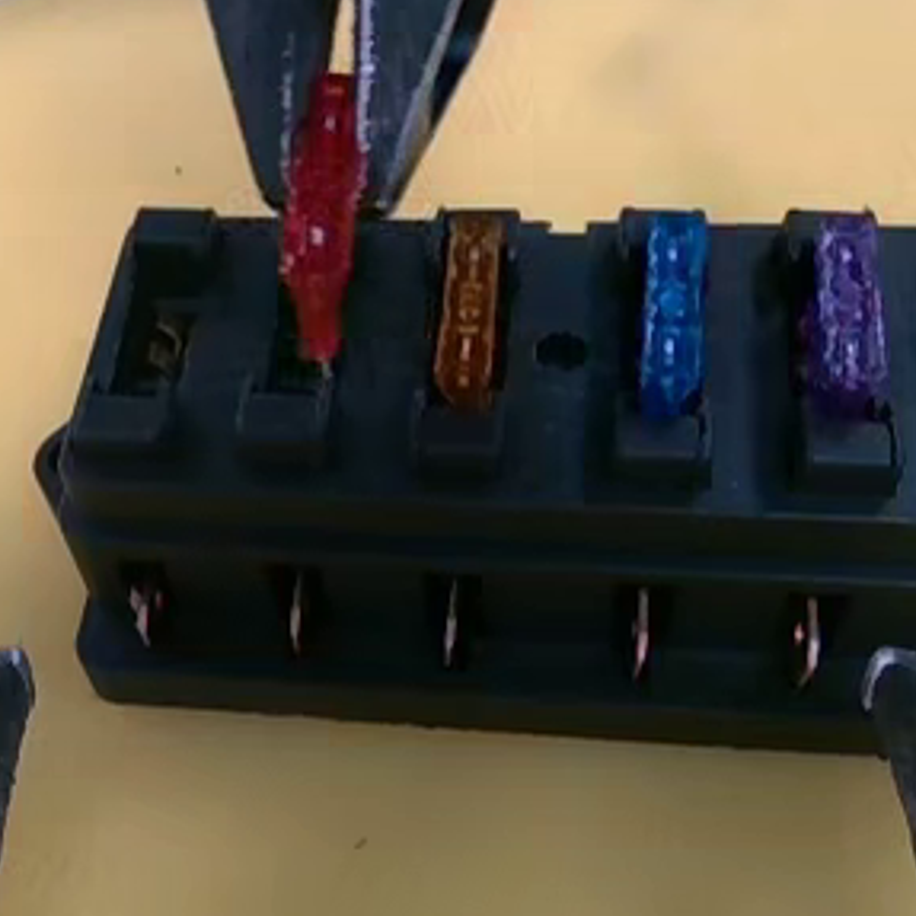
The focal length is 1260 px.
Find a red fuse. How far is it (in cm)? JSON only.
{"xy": [317, 212], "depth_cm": 10.7}
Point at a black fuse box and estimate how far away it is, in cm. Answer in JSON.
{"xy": [588, 518], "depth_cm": 11.1}
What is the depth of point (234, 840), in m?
0.126
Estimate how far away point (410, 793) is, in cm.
12.7
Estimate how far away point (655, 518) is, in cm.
11.1
